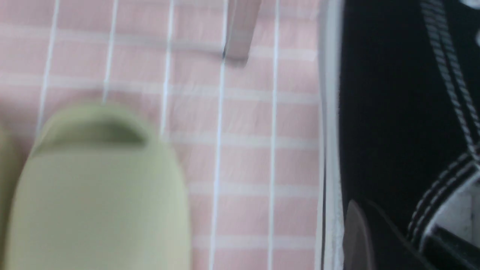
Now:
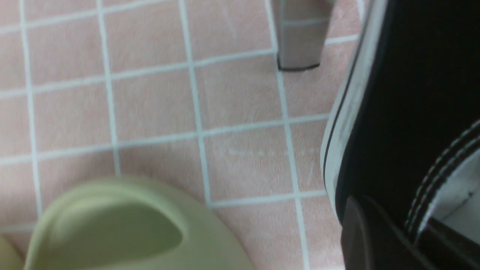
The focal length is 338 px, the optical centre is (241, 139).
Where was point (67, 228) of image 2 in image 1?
[67, 125]
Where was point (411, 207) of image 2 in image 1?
on the gripper
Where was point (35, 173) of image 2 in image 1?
[44, 90]
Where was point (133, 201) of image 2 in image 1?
[118, 115]
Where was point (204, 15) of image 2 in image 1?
[184, 15]
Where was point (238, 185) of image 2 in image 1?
[185, 123]
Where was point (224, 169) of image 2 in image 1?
[178, 112]
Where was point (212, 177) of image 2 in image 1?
[169, 115]
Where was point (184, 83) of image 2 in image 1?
[162, 53]
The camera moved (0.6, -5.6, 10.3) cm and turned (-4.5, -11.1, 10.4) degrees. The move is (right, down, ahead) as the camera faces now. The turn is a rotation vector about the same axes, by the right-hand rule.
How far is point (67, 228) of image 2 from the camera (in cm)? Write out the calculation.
Same point in image 1: (67, 125)
Lens distortion: small
With the camera's turn undone = (67, 125) rotated by (4.5, 11.1, -10.4) degrees = (141, 124)
Disparity in y = 124 − 228 = -104 px
Pixels from centre = 124 − 139 = -15 px
Depth = (focal length × move down − pixels from centre × move ahead) / disparity = (338 × (-5.6) − (-15) × 10.3) / (-104) = (-1892.8 − (-154.5)) / (-104) = -1738.3 / (-104) = 16.7 cm
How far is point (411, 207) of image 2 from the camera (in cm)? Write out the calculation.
Same point in image 1: it moves with the camera, so can't triangulate
Estimated depth ≈ 9.2 cm
